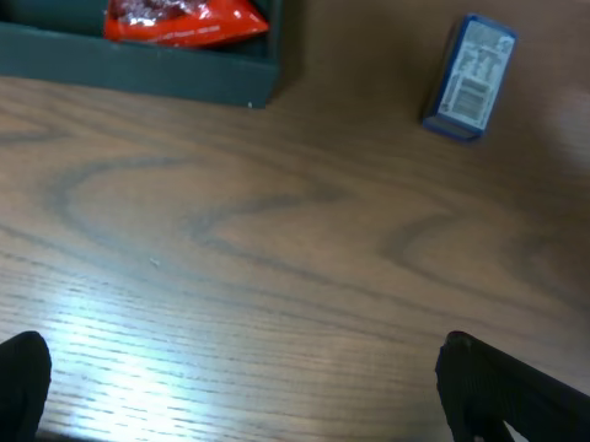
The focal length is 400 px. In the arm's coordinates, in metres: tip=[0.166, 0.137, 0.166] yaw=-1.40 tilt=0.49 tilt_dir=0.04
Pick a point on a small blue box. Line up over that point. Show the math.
Small blue box: pixel (479, 53)
Where the gripper would land: (224, 285)
Offset right in the image ≈ 0.170 m
Offset up in the image ≈ 0.159 m
Image right, in the arm's axes = (cos(yaw), sin(yaw)) = (cos(-1.40), sin(-1.40)) = (0.170, -0.985)
Image up, in the arm's axes = (-sin(yaw), cos(yaw)) = (0.985, 0.170)
Move = offset right * image right + offset up * image up = 0.170 * (0.170, -0.985) + 0.159 * (0.985, 0.170) = (0.186, -0.140) m
New position = tip + move = (0.166, 0.137) + (0.186, -0.140) = (0.352, -0.003) m
Distance to move = sqrt(0.186^2 + (-0.140)^2) = 0.233 m
Lined up to begin with (within 0.02 m)? 0.233 >= 0.02, so no
